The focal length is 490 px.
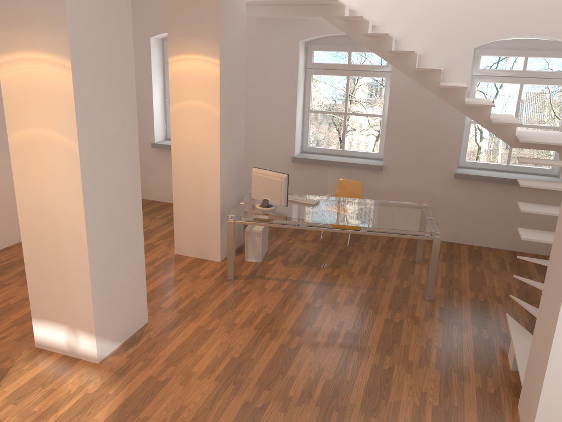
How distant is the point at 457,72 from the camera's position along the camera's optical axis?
624 cm

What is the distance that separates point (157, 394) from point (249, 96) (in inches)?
189

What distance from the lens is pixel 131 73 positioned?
12.6 ft

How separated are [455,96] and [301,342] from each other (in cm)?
342

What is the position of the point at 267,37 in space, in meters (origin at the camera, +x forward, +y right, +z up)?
(6.92, -0.20, 2.46)

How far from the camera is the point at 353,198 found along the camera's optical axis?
21.7ft

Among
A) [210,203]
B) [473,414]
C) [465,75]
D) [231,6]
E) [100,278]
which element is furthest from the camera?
[465,75]

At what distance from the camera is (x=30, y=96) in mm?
3395

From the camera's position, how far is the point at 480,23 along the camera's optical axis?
6.01m

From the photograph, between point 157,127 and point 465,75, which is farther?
point 157,127

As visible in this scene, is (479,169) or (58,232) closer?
(58,232)

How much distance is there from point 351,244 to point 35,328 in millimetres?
4005

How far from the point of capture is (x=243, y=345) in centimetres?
421

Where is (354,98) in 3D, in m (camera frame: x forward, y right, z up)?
(8.81, 1.34, 2.03)

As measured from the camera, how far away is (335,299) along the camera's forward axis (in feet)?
16.7

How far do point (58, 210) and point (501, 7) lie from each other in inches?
215

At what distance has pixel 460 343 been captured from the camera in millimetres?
4363

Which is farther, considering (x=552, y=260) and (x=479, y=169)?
(x=479, y=169)

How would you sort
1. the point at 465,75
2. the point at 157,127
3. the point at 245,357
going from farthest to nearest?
the point at 157,127, the point at 465,75, the point at 245,357

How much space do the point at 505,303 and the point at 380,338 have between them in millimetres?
1651

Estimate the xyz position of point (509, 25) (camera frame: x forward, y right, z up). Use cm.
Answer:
(592, 277, 225)

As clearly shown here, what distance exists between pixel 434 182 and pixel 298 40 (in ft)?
8.96

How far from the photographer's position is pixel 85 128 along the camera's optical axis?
135 inches
